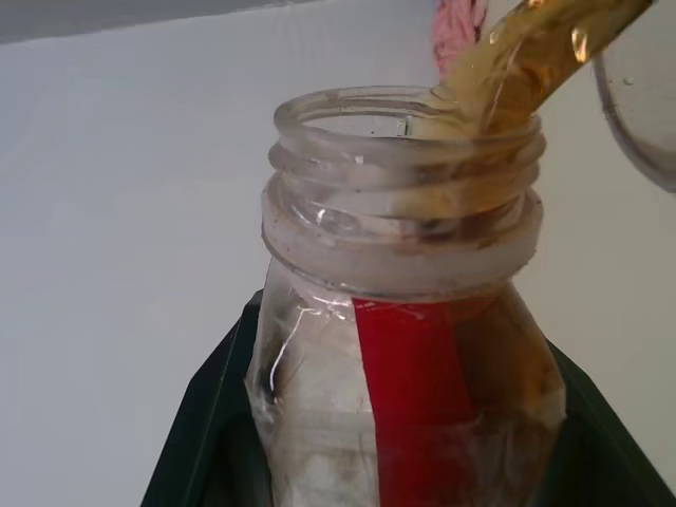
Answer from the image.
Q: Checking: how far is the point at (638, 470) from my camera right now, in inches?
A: Around 2.4 inches.
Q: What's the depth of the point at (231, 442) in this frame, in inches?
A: Around 2.5 inches.
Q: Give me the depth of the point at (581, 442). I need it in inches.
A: Around 2.6 inches.
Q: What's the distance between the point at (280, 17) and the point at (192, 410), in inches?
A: Around 33.4 inches.
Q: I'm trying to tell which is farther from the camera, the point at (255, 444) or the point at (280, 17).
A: The point at (280, 17).
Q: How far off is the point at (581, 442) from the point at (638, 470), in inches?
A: Around 0.3 inches.
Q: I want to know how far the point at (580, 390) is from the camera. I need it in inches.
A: Around 2.8 inches.
